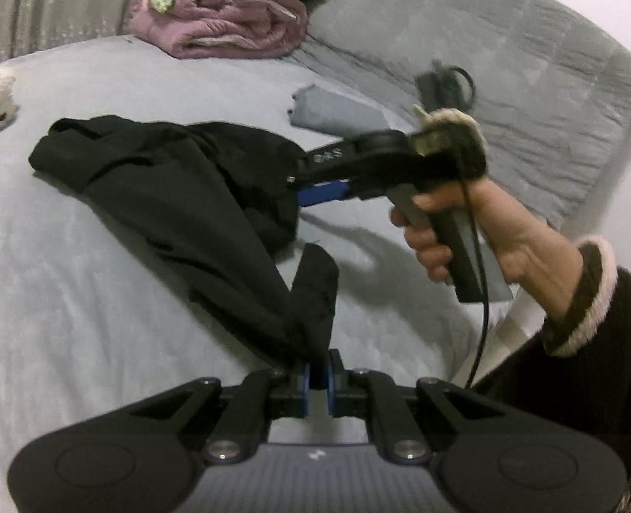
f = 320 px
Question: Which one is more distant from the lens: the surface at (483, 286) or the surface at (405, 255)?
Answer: The surface at (405, 255).

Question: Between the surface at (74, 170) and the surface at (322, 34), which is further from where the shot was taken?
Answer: The surface at (322, 34).

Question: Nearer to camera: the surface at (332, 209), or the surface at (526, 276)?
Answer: The surface at (526, 276).

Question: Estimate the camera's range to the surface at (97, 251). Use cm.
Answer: 22.7 cm.

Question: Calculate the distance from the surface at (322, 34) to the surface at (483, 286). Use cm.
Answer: 109.0 cm.

